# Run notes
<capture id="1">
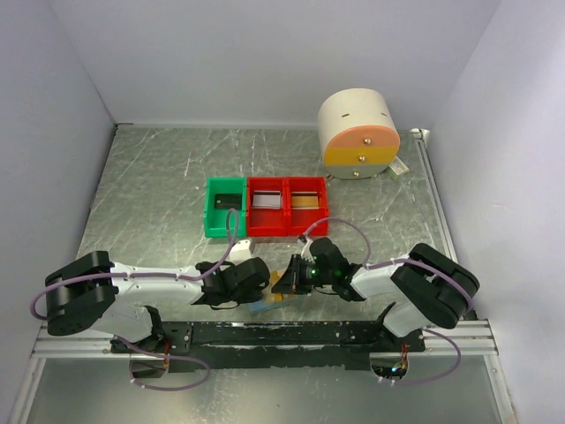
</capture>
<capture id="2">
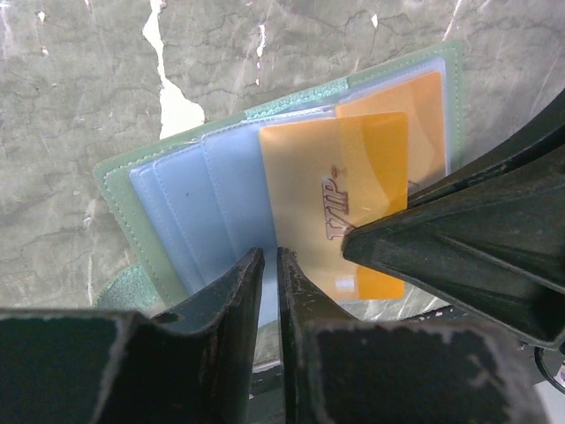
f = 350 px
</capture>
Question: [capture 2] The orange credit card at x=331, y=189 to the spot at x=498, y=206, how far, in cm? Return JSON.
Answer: {"value_cm": 5.9}

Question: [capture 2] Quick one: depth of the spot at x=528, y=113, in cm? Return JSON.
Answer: {"value_cm": 18.7}

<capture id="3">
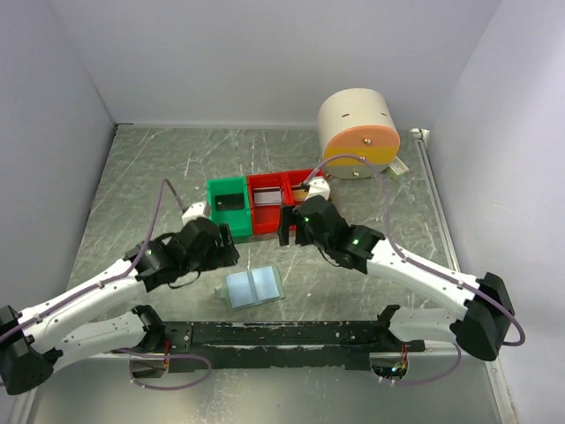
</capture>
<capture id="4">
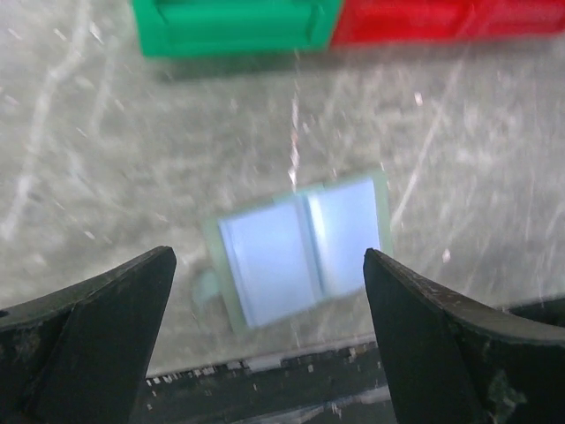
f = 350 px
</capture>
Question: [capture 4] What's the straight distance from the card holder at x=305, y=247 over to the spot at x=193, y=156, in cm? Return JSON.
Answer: {"value_cm": 11.3}

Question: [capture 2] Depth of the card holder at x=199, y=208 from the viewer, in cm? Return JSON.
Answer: {"value_cm": 13.9}

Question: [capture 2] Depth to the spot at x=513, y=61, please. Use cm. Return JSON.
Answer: {"value_cm": 17.0}

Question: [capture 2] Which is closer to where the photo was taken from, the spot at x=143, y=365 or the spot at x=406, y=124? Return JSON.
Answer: {"value": "spot at x=143, y=365"}

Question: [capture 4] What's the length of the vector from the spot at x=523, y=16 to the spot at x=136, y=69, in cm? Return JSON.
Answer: {"value_cm": 30.0}

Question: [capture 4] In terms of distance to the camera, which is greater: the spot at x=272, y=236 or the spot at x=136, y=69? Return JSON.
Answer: {"value": "spot at x=272, y=236"}

